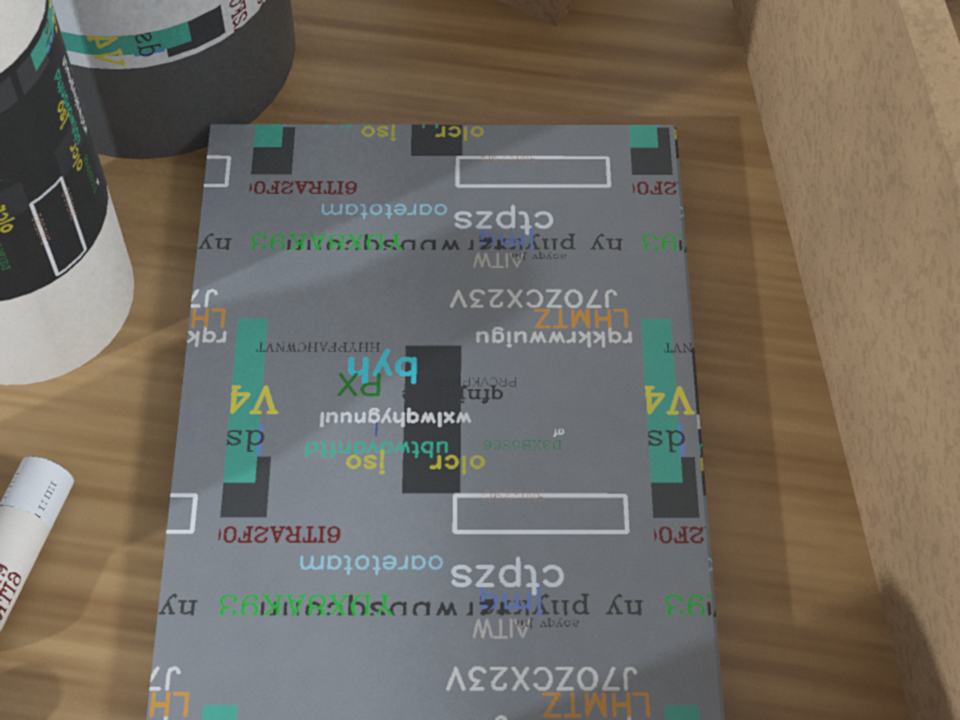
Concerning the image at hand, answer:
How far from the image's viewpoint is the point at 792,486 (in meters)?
0.442

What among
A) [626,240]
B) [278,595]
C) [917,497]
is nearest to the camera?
[917,497]

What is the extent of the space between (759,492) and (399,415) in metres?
0.097

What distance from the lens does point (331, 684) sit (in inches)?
15.80

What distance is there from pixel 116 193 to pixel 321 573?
0.472 feet

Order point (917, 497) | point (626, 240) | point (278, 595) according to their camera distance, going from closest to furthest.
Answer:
point (917, 497), point (278, 595), point (626, 240)

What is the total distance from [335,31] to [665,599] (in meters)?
0.218

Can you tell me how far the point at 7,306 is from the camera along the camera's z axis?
426 mm

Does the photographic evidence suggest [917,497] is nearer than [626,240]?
Yes

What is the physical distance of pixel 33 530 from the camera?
0.421m

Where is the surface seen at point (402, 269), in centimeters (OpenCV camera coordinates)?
(-2.2, -2.5, 46.5)

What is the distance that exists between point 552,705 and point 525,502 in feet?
0.178

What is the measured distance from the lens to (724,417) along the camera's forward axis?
45.3cm

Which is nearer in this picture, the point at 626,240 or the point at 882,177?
the point at 882,177

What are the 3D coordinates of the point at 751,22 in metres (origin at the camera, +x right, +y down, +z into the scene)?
(0.083, -0.103, 0.510)

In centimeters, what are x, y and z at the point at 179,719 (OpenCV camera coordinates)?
(-7.1, 8.5, 39.7)

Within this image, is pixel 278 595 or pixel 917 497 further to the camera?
pixel 278 595

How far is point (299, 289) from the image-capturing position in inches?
18.17

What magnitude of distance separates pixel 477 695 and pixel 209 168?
0.177 m

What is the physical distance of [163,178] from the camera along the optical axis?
495 millimetres

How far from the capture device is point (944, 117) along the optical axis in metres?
0.353

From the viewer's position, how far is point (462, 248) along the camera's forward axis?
1.539 feet

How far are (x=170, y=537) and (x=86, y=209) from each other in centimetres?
8.6
